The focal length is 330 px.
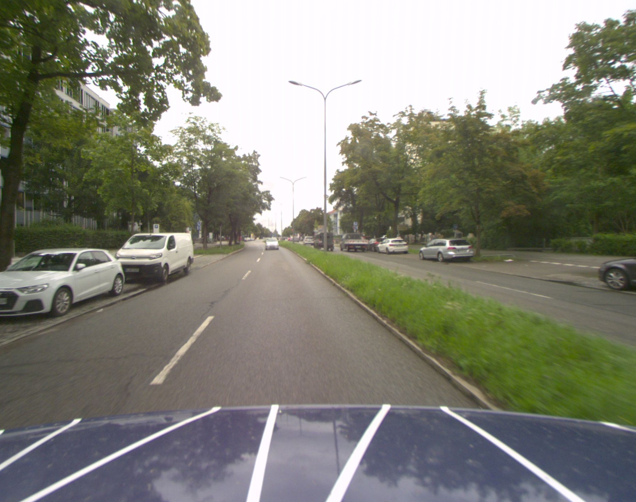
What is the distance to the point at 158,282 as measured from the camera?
11.8 metres

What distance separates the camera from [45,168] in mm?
26303

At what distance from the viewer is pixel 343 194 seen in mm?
51072

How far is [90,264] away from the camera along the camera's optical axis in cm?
773

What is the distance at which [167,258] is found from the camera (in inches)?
481

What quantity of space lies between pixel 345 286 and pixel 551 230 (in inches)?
1192

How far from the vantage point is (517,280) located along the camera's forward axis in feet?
44.9

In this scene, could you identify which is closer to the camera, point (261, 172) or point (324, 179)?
point (324, 179)

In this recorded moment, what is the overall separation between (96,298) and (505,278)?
14.5 m

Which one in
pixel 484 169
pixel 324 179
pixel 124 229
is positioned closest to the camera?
pixel 324 179

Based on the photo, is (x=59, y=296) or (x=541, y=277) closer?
(x=59, y=296)

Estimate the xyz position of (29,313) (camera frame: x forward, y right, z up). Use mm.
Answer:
(5721, -5593, -1210)

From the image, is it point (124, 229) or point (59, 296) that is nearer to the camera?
point (59, 296)

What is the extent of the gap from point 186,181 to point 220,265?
15.0 meters

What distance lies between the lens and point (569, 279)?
1398cm

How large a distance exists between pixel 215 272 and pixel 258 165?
34961mm

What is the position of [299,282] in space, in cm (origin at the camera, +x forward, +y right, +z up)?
(1193, -76, -111)

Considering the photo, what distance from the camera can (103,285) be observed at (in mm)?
8127

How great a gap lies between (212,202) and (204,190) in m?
2.07

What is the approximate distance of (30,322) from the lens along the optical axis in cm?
572

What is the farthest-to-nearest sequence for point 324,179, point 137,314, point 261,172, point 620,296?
point 261,172 → point 324,179 → point 620,296 → point 137,314

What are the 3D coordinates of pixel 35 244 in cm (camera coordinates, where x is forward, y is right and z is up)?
(2539, -2447, 56)

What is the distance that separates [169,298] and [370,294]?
5.67 m
